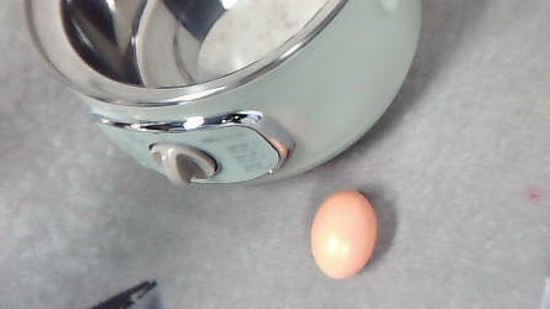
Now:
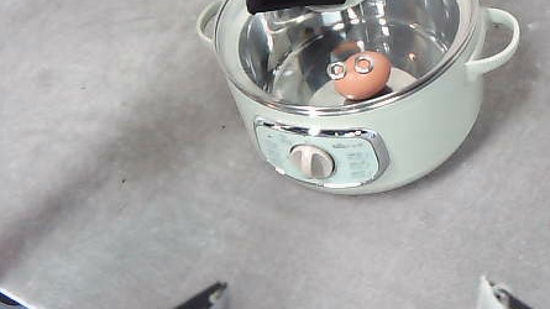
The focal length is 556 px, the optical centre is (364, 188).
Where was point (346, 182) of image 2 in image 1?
[242, 177]
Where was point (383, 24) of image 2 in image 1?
out of view
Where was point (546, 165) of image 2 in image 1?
[516, 104]
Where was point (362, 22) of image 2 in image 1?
out of view
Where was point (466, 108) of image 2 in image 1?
[392, 47]
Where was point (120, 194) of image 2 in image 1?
out of view
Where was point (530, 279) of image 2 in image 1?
[504, 276]
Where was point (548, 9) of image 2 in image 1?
out of view
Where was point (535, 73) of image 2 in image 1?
out of view
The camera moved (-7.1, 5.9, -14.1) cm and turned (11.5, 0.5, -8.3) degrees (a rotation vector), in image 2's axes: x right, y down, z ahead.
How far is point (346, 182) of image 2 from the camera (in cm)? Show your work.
Match in image 1: (242, 177)
Lens distortion: small
Corrected for the turn = (242, 177) rotated by (-11.5, -0.5, 8.3) degrees = (230, 271)
Disparity in x = 230 - 346 = -116 px
Pixels from centre = 230 - 364 = -134 px
Depth = (focal length * move right - pixels from centre * move ahead) / disparity = (556 * (-7.1) - (-134) * (-14.1)) / (-116) = (-3947.6 - 1889.4) / (-116) = -5837 / (-116) = 50.3 cm
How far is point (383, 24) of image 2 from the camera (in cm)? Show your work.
Match in image 1: out of view, so can't triangulate
Estimated depth: about 57.5 cm
